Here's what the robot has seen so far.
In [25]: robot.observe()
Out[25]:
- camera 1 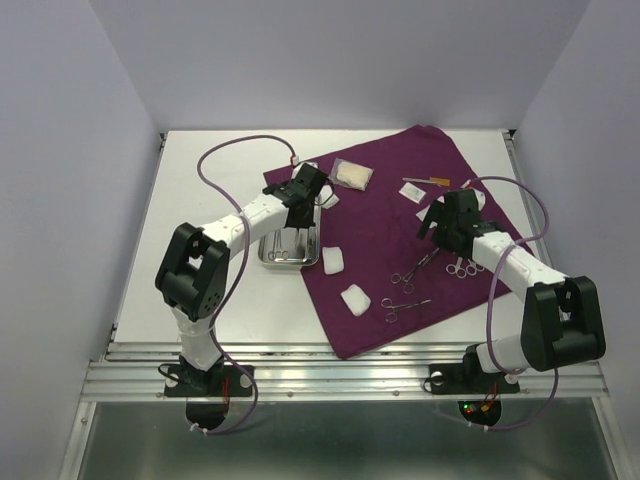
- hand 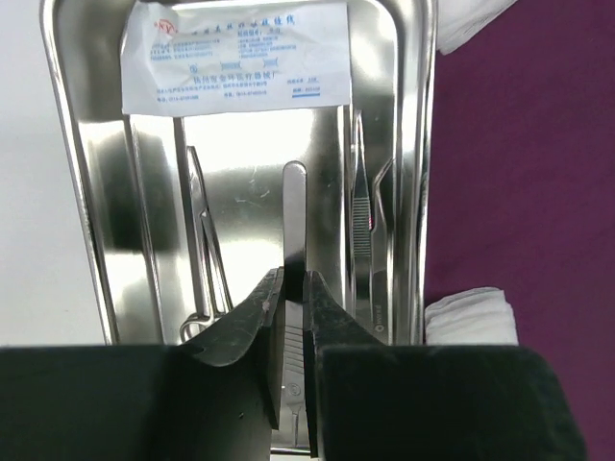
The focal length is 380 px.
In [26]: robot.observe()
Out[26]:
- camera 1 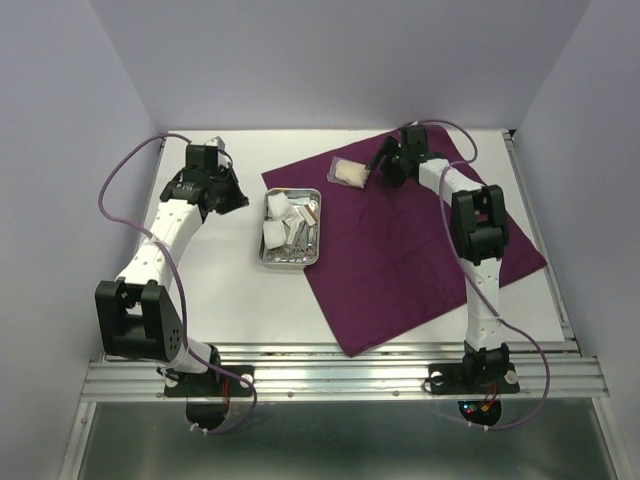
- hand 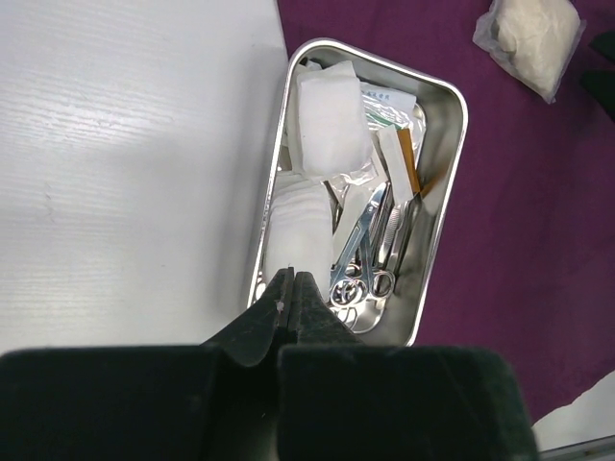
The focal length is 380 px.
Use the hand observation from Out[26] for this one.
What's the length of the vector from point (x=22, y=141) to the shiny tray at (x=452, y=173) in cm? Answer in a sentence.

The Euclidean distance from point (x=22, y=141) to the shiny tray at (x=452, y=173) measures 30.8 centimeters.

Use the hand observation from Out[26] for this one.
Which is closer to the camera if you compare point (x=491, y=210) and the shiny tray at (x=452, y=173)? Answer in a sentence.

Comparing point (x=491, y=210) with the shiny tray at (x=452, y=173), the nearer to the camera is the shiny tray at (x=452, y=173).

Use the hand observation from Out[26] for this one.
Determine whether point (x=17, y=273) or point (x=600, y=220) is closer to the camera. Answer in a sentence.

Of point (x=17, y=273) and point (x=600, y=220), the one in front from the camera's view is point (x=17, y=273).

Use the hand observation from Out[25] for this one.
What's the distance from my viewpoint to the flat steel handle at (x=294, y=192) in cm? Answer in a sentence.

Seen from the camera, the flat steel handle at (x=294, y=192) lies at a depth of 14.2 centimeters.

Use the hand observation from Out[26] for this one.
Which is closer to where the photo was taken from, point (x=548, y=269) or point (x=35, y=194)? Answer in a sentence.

For point (x=548, y=269) versus point (x=35, y=194), closer to the camera is point (x=35, y=194).

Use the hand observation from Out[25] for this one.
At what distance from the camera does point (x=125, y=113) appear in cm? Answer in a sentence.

The image puts point (x=125, y=113) at a depth of 19.2 centimeters.

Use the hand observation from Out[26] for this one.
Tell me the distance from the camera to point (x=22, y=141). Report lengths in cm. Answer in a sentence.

The z-distance from the camera to point (x=22, y=141) is 23.3 centimeters.

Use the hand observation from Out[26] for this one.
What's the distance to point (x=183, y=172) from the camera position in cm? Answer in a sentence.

Point (x=183, y=172) lies at roughly 27.5 centimeters from the camera.

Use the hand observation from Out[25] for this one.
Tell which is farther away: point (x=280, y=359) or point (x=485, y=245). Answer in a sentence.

Out of point (x=280, y=359) and point (x=485, y=245), the one further from the camera is point (x=485, y=245).

